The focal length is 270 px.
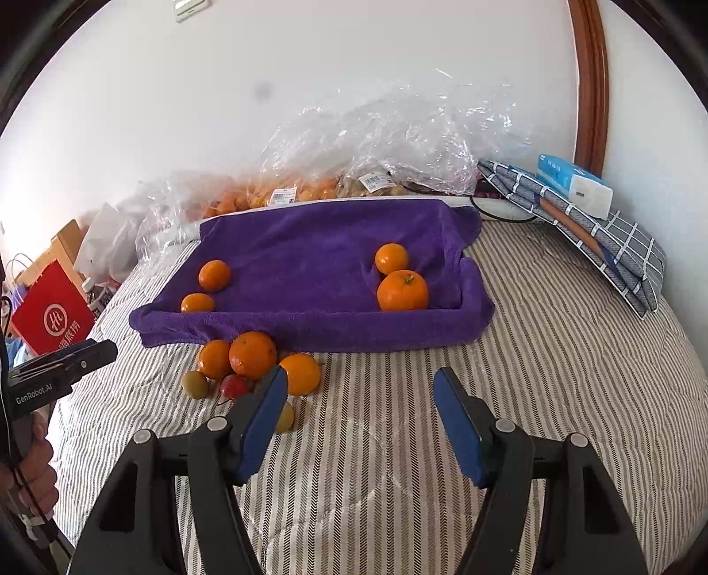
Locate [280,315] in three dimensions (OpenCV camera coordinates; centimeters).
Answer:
(-6.3, 1.2, 21.2)

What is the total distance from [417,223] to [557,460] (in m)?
0.312

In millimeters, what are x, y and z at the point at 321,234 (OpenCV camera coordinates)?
(-51, -88, 352)

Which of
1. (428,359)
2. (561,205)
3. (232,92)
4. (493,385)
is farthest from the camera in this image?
(232,92)

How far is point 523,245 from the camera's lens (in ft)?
1.014

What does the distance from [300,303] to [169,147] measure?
0.535m

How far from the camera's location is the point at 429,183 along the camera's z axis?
352 mm

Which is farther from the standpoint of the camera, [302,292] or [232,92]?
[232,92]

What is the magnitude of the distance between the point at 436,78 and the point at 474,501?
57.3cm

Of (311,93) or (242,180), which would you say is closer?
(311,93)

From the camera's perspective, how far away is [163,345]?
0.252 metres

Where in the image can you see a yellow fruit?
[286,418]

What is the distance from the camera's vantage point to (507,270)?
27.7cm

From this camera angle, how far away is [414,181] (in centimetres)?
36.2

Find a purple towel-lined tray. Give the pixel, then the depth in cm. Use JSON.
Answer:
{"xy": [310, 327], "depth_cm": 21.0}

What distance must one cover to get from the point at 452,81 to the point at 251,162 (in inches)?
16.36

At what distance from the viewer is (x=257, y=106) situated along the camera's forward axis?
398mm

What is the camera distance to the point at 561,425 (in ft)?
0.482

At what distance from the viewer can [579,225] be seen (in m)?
0.247
